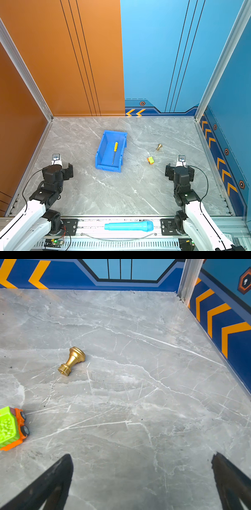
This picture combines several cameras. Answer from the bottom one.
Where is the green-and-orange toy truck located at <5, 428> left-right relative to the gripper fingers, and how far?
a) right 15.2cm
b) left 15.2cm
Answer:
b)
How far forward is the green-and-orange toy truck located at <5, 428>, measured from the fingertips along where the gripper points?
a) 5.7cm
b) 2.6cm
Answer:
a)
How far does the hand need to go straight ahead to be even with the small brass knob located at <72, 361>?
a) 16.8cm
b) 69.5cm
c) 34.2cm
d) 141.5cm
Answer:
a)
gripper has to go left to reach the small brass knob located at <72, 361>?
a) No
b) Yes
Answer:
b)
